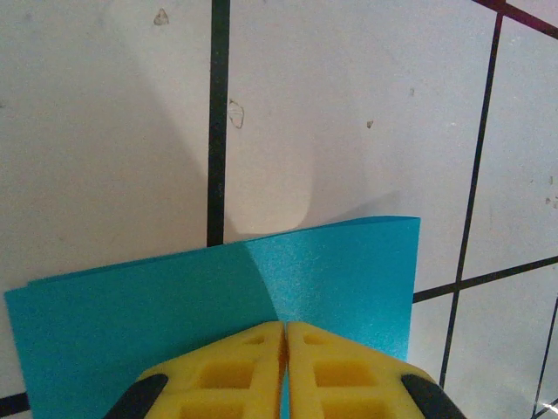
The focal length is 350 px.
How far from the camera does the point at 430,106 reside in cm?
10.7

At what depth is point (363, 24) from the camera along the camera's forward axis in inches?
3.46

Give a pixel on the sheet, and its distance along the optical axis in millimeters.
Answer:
(175, 305), 74 millimeters

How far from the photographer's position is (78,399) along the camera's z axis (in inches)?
2.70

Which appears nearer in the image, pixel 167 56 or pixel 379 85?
pixel 167 56

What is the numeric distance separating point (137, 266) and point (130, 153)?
2.3 cm

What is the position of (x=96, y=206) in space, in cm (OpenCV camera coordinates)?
(-3.4, -0.1, 6.5)

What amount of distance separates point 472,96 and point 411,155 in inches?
1.38

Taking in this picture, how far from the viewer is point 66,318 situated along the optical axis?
65 millimetres

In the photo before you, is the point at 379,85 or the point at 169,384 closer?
the point at 169,384

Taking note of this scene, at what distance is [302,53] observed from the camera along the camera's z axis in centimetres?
8.1

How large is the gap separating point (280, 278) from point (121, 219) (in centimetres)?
4.0

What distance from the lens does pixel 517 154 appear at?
139 mm

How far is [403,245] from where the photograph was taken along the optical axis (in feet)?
0.348

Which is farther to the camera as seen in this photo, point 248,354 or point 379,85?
point 379,85

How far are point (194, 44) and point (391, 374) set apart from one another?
0.074 m

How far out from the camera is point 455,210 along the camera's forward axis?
0.407 ft

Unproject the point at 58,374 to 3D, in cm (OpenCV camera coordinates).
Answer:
(-4.2, 3.1, 6.6)
